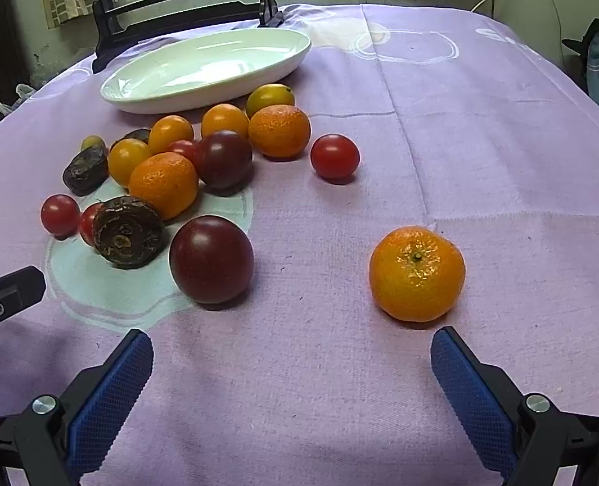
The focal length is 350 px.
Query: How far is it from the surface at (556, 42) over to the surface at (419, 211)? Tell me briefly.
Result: About 1.313 meters apart.
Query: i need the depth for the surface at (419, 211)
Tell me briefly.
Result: The depth is 0.194 meters.
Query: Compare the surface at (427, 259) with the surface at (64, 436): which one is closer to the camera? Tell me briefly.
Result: The surface at (64, 436), it seems.
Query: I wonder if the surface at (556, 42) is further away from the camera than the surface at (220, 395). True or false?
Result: True
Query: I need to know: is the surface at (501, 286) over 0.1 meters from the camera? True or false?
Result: True
